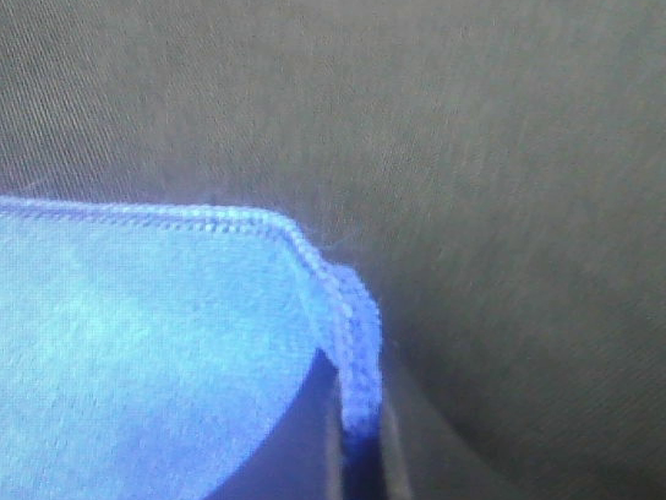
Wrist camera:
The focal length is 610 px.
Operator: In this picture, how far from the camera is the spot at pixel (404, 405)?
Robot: 9.2 centimeters
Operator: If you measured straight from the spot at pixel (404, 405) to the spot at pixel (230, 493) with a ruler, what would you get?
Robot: 3.1 centimeters
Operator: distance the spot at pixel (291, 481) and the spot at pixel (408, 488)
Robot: 1.4 centimeters
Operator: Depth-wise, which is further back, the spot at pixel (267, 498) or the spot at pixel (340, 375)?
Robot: The spot at pixel (340, 375)
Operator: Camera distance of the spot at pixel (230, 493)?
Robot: 7.1 centimeters
